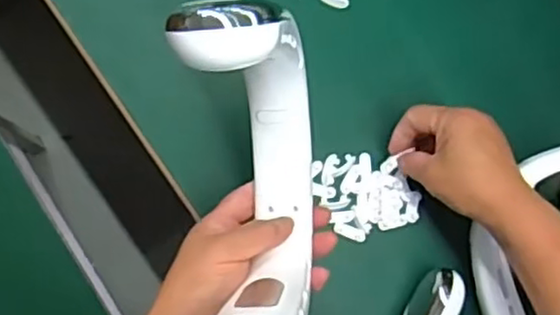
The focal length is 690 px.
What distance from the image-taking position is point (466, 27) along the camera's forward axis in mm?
593

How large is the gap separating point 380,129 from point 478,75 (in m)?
0.094

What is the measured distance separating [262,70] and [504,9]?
24.8 cm

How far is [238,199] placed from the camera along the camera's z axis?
0.491 metres

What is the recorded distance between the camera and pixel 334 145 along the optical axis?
604mm

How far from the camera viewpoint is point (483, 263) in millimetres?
561

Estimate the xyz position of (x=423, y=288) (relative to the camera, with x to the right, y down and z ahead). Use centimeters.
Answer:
(12.0, 10.9, 57.1)

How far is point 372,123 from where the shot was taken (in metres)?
0.609

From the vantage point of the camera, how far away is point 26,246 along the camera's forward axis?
2.782ft

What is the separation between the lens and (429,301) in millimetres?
559

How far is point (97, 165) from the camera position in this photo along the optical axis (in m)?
1.284

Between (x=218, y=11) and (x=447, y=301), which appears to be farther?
(x=447, y=301)

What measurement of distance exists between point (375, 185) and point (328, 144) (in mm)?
55

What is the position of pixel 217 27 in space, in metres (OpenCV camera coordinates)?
(-0.027, -0.057, 0.301)

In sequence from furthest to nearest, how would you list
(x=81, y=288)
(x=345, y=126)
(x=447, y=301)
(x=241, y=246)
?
1. (x=81, y=288)
2. (x=345, y=126)
3. (x=447, y=301)
4. (x=241, y=246)

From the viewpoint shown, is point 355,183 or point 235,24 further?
point 355,183

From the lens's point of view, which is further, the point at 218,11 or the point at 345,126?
the point at 345,126

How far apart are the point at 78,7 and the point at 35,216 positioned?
363mm

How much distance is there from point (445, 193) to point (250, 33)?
26.4cm

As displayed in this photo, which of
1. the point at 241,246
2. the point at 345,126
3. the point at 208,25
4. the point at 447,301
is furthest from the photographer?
the point at 345,126

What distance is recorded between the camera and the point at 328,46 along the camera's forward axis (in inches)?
24.09

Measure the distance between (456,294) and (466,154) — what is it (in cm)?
12.0

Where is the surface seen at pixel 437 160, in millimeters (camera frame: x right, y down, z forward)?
(120, 2, 525)
